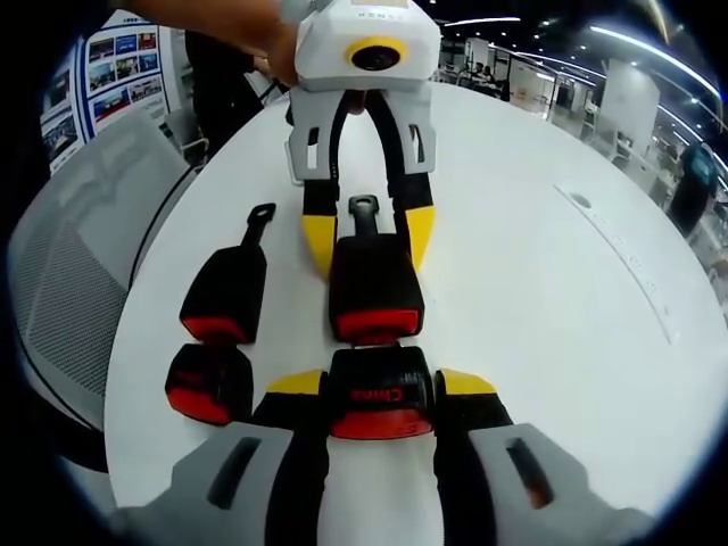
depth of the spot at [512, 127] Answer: 46.9 cm
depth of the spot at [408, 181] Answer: 14.7 cm
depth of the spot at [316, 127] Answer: 12.3 cm
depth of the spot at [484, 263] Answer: 17.9 cm
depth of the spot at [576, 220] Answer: 22.7 cm
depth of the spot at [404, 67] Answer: 9.3 cm
